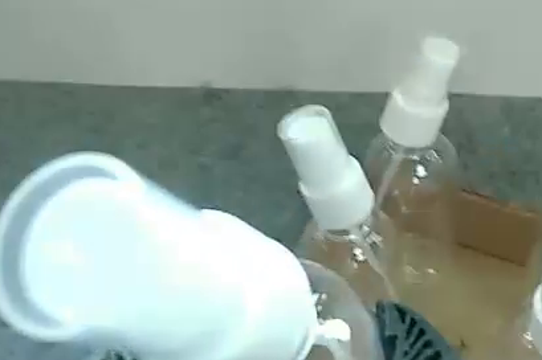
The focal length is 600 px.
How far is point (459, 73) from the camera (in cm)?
38.5
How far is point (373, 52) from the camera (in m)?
0.390
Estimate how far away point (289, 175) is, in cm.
37.7
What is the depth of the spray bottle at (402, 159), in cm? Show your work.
Physical size ≈ 3.8 cm
Edges: (366, 159), (456, 161)
Size in pixels = √((456 - 366)² + (161 - 159)²) = 90 px
Distance = focal length · physical size / size in pixels = 600 · 3.8 / 90 = 25.3 cm
